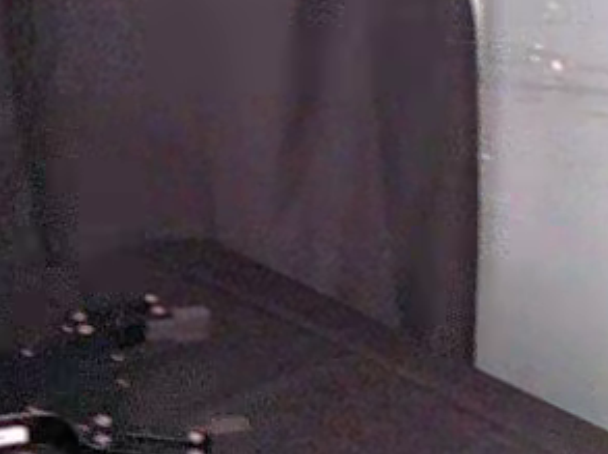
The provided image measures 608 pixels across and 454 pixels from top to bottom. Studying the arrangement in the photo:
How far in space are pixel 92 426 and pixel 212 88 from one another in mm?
563

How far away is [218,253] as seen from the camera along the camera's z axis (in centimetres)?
88.9

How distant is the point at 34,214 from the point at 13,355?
0.47 metres

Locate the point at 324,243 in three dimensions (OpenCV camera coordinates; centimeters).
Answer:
(2.4, 1.9, 97.6)

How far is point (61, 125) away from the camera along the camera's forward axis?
824 mm

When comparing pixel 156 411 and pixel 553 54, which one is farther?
pixel 553 54

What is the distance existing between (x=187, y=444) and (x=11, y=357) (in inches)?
3.93

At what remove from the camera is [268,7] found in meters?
0.86

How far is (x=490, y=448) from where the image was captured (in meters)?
0.53

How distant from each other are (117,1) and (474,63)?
1.281 ft

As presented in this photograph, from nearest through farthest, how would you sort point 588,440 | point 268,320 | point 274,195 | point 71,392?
point 71,392 < point 588,440 < point 268,320 < point 274,195

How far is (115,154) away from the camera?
86.3 centimetres

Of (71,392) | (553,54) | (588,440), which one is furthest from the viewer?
(553,54)

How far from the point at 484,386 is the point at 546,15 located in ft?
1.43

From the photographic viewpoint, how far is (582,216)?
0.88 metres

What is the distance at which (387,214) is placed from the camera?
3.201 feet

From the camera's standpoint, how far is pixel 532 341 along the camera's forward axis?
97.2 centimetres

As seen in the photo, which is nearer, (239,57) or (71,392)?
(71,392)

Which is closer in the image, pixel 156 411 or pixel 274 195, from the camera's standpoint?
pixel 156 411

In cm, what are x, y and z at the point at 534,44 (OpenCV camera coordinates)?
(24.5, -19.5, 87.0)

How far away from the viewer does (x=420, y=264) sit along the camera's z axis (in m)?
0.98

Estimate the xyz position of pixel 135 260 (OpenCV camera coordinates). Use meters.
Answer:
(-0.180, 0.035, 0.871)

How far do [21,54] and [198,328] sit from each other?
1.477 ft
